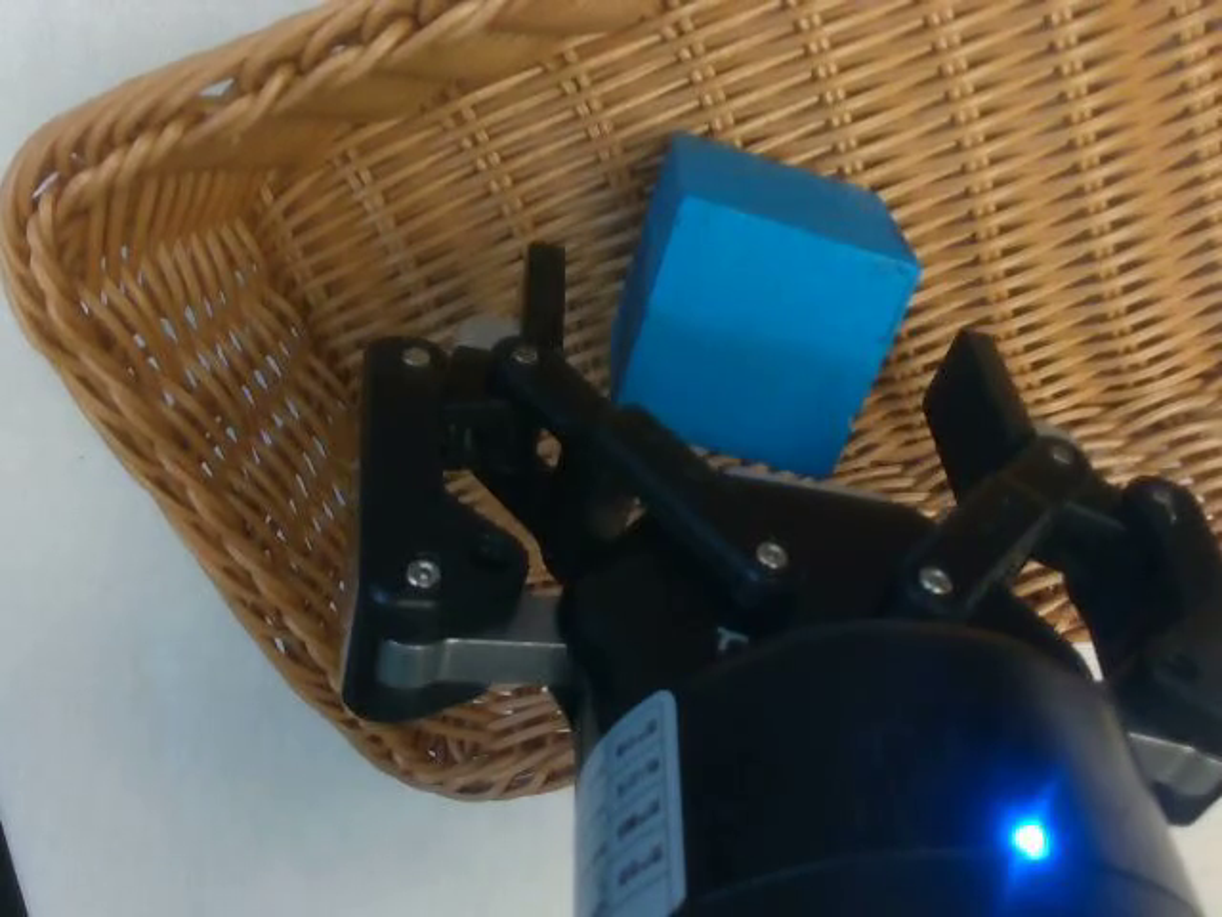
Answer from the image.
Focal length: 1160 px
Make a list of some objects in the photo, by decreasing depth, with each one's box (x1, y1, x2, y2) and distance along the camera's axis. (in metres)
brown wicker basket: [2, 0, 1222, 799]; 0.266 m
blue cube: [611, 136, 920, 476]; 0.225 m

